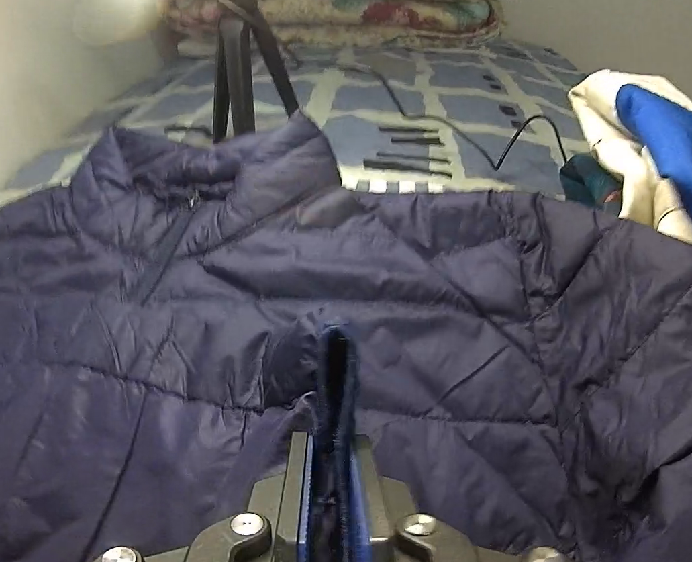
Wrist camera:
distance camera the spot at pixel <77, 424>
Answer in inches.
Close to 5.5 in.
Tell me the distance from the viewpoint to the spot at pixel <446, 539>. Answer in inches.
It's about 2.6 in away.
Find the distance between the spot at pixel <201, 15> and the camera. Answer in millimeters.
It's roughly 709 mm from the lens.
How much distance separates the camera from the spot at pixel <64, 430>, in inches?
Roughly 5.4 in.
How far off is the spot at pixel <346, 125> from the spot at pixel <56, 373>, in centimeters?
About 34.8 cm, straight-line.
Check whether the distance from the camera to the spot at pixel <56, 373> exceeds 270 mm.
Nope
